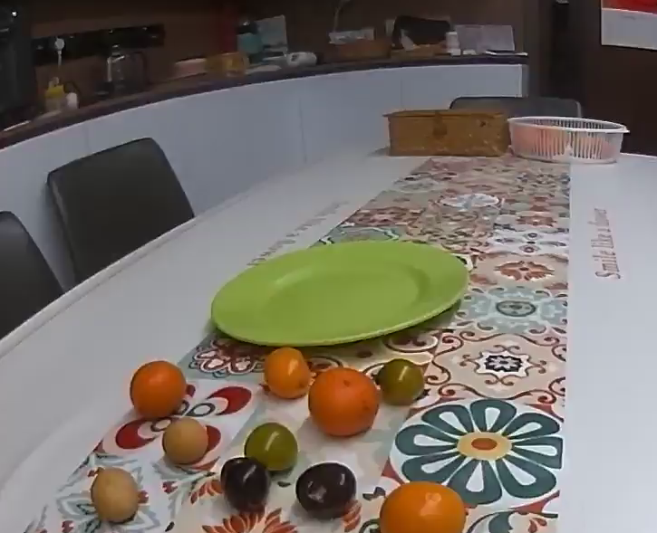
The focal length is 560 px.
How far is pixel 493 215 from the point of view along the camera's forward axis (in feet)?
2.26

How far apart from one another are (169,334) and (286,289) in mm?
114

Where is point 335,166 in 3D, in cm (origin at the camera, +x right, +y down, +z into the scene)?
(1.0, -21.4, 118.2)

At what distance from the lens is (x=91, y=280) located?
0.69 m

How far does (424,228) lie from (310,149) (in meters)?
1.71

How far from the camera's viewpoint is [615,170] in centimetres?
96.6

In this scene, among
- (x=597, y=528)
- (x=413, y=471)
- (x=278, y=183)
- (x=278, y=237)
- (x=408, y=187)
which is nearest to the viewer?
(x=597, y=528)

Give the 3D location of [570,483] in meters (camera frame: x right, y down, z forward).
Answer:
(0.117, 0.103, 0.237)

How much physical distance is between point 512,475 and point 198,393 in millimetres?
223

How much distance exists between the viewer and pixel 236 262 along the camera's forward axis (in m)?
0.64

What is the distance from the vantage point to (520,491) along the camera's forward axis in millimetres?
239

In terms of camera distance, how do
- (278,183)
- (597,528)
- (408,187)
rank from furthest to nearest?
1. (278,183)
2. (408,187)
3. (597,528)

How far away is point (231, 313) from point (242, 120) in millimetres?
1526

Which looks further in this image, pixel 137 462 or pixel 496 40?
pixel 496 40

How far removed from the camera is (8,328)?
89.0 cm

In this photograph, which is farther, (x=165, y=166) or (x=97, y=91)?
(x=97, y=91)

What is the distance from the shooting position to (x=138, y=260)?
2.423ft

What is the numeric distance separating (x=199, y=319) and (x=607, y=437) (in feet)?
1.18

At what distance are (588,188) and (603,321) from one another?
499 millimetres

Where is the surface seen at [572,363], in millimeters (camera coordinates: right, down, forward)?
(161, 61, 342)

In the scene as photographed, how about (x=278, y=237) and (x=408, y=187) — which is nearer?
(x=278, y=237)

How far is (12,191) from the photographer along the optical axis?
1065 millimetres

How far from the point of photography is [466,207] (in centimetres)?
73.9
